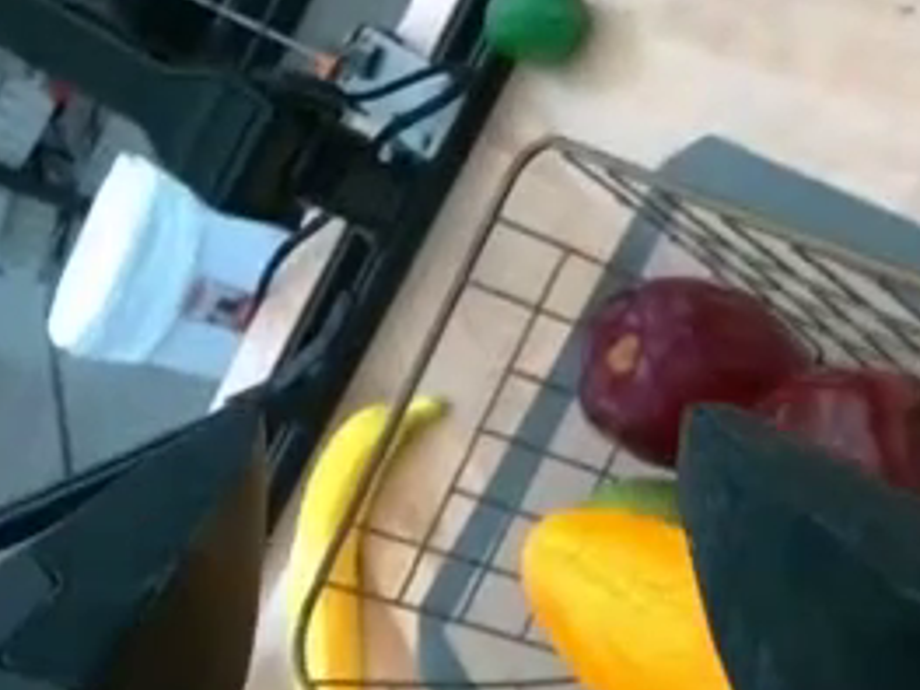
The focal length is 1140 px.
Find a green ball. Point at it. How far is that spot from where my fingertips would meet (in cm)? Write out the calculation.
Where the fingertips would meet: pixel (470, 448), depth ≈ 10.9 cm
Green ball: pixel (540, 15), depth ≈ 61.0 cm
Forward = object depth − fingertip depth = 61.0 − 10.9 = 50.1 cm
Right of the fingertips ≈ 8.7 cm
Down from the fingertips ≈ -14.8 cm
Total distance = √(forward² + right² + down²) = √(50.1² + 8.7² + (-14.8)²) = 53.0 cm
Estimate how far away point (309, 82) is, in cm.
69.6
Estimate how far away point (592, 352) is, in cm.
40.4
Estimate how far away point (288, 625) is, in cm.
68.8
